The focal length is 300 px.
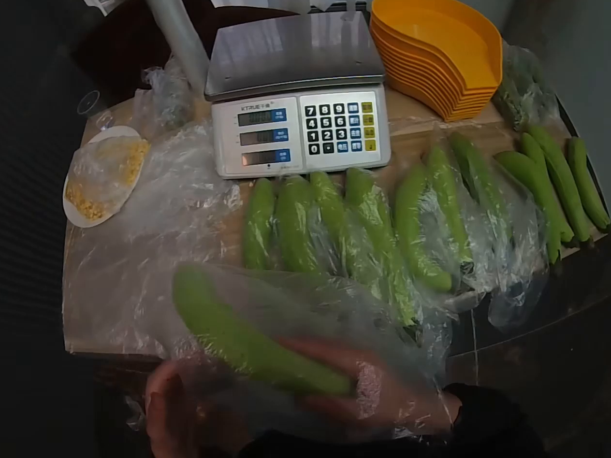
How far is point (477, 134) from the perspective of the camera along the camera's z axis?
490 millimetres

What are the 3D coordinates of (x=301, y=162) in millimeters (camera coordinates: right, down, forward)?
(-6, -103, 452)

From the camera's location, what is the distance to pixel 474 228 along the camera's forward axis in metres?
0.389

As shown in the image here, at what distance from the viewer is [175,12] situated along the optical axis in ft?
1.171

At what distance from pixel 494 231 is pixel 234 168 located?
0.423m

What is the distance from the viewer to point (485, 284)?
402 mm

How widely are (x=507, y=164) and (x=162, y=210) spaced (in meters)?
0.622

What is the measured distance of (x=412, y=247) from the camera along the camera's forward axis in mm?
383

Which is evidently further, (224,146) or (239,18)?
(239,18)

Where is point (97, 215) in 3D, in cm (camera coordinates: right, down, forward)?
(-40.8, -2.3, 48.2)

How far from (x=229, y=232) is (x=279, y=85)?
0.247m

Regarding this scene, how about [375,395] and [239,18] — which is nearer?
[375,395]

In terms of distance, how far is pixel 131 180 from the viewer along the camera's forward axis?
0.500m

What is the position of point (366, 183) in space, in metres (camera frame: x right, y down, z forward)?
(0.089, -0.065, 0.421)

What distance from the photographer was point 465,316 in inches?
38.26

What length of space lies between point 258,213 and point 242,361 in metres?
0.250

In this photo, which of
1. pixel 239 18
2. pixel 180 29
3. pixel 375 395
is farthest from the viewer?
pixel 239 18

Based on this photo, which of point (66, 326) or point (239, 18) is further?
point (239, 18)

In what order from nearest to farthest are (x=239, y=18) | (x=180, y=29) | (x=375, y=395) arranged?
(x=375, y=395)
(x=180, y=29)
(x=239, y=18)

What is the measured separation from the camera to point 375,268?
0.382 metres

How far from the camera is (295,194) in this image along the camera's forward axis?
43.6 cm

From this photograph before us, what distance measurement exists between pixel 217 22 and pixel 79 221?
1501mm

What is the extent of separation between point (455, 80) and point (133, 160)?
1.985 feet
